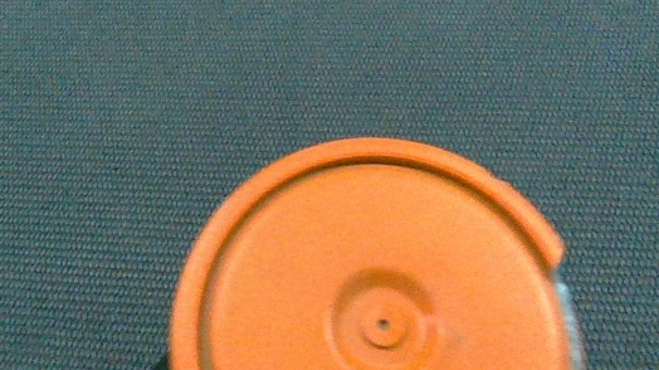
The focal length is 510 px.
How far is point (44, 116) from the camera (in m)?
0.166
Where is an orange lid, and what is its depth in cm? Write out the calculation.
Position in the image: (369, 336)
Edges: (174, 313), (561, 313)
Span in pixels = 561 - 174 = 387 px
Real span: about 5.0 cm
Distance from the camera = focal length * real span / span in pixels = 510 * 5.0 / 387 = 6.6 cm
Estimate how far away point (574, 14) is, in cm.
17.3
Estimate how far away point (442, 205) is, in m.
0.067
